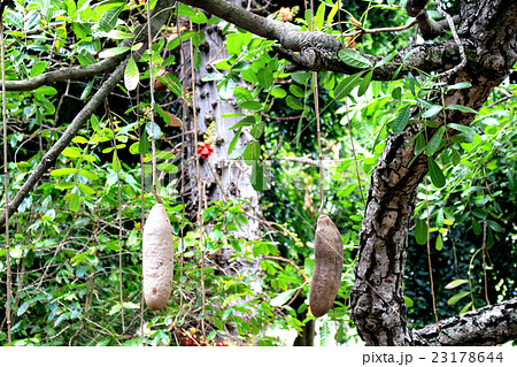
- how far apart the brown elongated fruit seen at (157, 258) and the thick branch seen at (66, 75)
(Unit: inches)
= 52.3
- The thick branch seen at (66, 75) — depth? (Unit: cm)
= 353.5
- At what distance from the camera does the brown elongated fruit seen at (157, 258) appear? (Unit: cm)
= 254.9
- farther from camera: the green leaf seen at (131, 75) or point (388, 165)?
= point (388, 165)
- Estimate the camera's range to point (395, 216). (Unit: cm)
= 436.7
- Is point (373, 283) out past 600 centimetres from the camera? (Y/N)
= N
